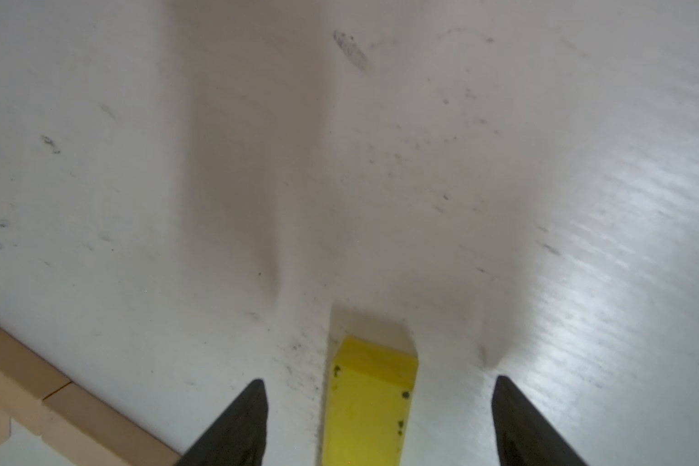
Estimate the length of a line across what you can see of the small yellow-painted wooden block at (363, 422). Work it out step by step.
True span ≈ 2.9 cm
Edges: (324, 415), (405, 431)
Apparent span = sqrt((405 - 324)^2 + (431 - 415)^2) = 83 px
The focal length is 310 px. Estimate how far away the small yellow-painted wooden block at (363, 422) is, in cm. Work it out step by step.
Distance = focal length * true span / apparent span = 310 * 2.9 / 83 = 10.8 cm
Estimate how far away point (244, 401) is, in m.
0.082
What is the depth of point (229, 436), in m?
0.072
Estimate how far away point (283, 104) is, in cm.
10.1
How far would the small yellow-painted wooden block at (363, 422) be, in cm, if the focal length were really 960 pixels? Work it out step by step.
Distance = focal length * true span / apparent span = 960 * 2.9 / 83 = 33.5 cm
